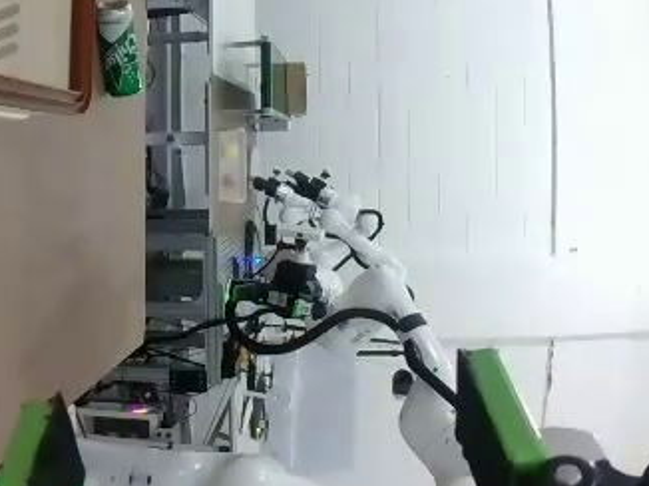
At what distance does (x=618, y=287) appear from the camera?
4465 mm

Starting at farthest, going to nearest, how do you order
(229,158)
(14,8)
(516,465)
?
(229,158) → (14,8) → (516,465)

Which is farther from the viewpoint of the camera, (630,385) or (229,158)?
(630,385)

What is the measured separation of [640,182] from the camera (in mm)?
4379

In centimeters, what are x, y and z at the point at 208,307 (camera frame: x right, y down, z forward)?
(-43.2, 24.6, 267.7)

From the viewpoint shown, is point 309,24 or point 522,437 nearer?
point 522,437

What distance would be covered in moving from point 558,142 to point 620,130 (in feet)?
1.400

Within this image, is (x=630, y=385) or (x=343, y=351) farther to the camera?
(x=630, y=385)

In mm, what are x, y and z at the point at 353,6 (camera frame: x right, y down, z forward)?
(204, -1504, 4465)

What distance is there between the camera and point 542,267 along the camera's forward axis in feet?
14.815

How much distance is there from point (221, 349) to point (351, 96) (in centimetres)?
227.3

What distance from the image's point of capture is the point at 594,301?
4494 millimetres

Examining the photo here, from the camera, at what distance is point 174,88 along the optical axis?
3949 millimetres

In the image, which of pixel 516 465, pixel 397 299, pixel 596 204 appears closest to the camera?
pixel 516 465

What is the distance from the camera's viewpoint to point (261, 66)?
8.944ft

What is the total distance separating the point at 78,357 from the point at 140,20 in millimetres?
573

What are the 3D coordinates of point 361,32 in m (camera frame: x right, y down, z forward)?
(0.251, -1.332, 4.478)

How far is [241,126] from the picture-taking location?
113.38 inches

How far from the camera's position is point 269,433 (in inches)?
118.05

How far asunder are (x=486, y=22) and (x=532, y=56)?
363mm

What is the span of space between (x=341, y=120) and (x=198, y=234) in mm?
1764

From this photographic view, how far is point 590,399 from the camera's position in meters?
4.567

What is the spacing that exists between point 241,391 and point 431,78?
7.997 feet
